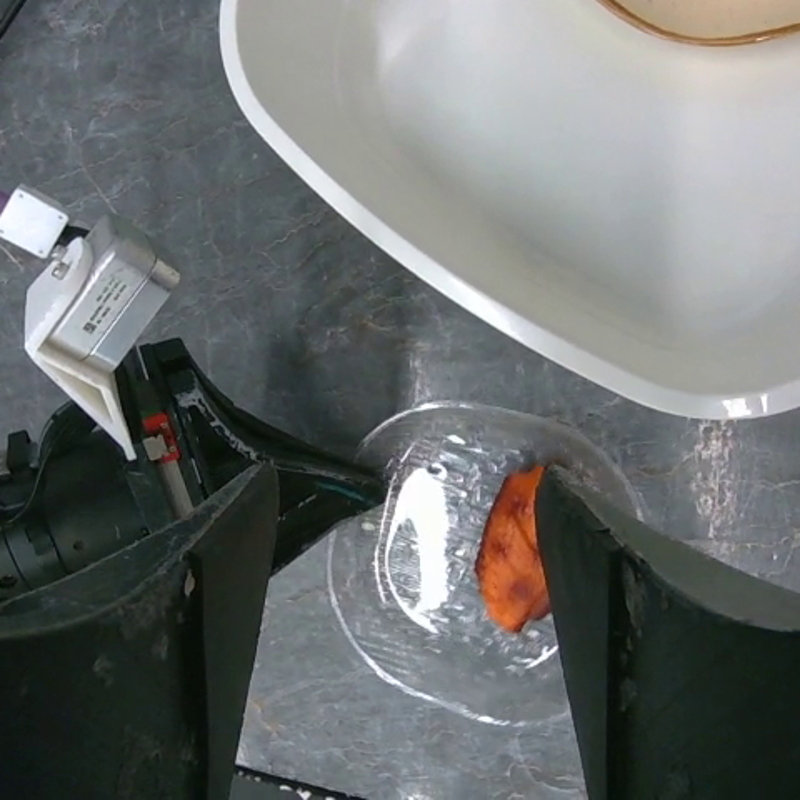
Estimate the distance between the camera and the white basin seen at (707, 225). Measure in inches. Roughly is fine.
11 inches.

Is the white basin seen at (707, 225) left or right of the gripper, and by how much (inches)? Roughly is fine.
Right by 5 inches.

